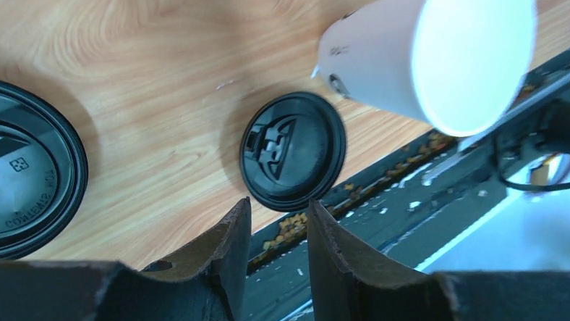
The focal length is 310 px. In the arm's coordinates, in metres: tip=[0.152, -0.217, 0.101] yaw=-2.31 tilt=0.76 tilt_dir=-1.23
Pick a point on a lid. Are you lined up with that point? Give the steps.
Lid: pixel (294, 140)
Spot straight below the gripper: (226, 164)
Error right in the image ≈ 0.050 m
Error up in the image ≈ 0.017 m
Image right, in the arm's axes = (cos(yaw), sin(yaw)) = (cos(-2.31), sin(-2.31)) = (-0.674, -0.739)
Image up, in the arm's axes = (-sin(yaw), cos(yaw)) = (0.739, -0.674)
Move = error right × image right + error up × image up = 0.050 × (-0.674, -0.739) + 0.017 × (0.739, -0.674) = (-0.021, -0.048) m
New position = tip + move = (0.152, -0.217) + (-0.021, -0.048) = (0.131, -0.265) m
Distance to move = √((-0.021)² + (-0.048)²) = 0.052 m
Lined up (within 0.02 m)? 0.052 ≥ 0.02, so no
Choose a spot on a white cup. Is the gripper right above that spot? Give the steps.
White cup: pixel (426, 54)
Spot straight below the gripper: (226, 164)
Error right in the image ≈ 0.066 m
Error up in the image ≈ 0.071 m
Image right, in the arm's axes = (cos(yaw), sin(yaw)) = (cos(-2.31), sin(-2.31)) = (-0.674, -0.739)
Image up, in the arm's axes = (-sin(yaw), cos(yaw)) = (0.739, -0.674)
Move = error right × image right + error up × image up = 0.066 × (-0.674, -0.739) + 0.071 × (0.739, -0.674) = (0.008, -0.097) m
New position = tip + move = (0.152, -0.217) + (0.008, -0.097) = (0.160, -0.314) m
Distance to move = √(0.008² + (-0.097)²) = 0.097 m
Lined up (within 0.02 m)? 0.097 ≥ 0.02, so no
